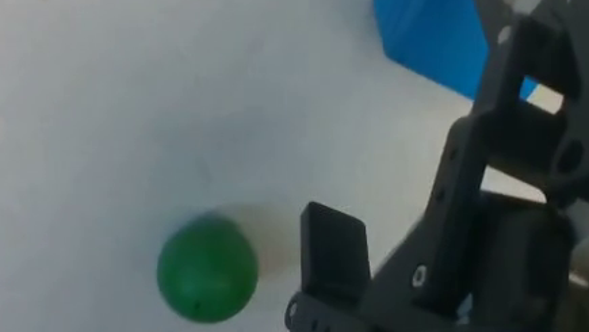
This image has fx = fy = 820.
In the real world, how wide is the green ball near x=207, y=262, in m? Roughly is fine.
0.04 metres
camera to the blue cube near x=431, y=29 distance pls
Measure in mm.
251 millimetres
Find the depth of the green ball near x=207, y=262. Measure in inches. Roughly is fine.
13 inches
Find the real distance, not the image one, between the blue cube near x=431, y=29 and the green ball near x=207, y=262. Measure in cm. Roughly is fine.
14 centimetres
